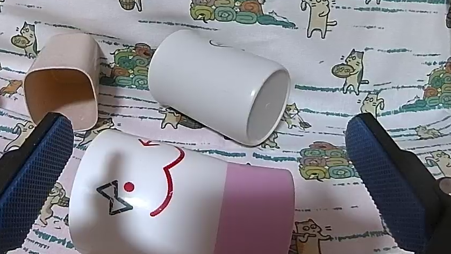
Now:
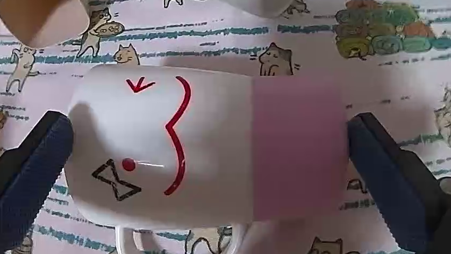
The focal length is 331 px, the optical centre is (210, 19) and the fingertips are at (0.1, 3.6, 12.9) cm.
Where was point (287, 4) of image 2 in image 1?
[263, 139]
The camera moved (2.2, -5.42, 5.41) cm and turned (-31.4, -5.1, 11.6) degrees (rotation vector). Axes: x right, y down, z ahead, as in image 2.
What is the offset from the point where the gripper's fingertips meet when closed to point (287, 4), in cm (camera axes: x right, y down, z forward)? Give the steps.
Same point in image 1: (263, 139)
Lens distortion: too large to triangulate
Estimated depth ≈ 22.6 cm
Right of the camera ≈ 5.4 cm
Down from the camera ≈ -1.1 cm
From the fingertips = (right, down, depth) − fingertips = (5.4, -1.1, 22.6) − (0.1, 3.6, 12.9) = (5.3, -4.7, 9.7) cm
Would closing now pinch that exact spot? no
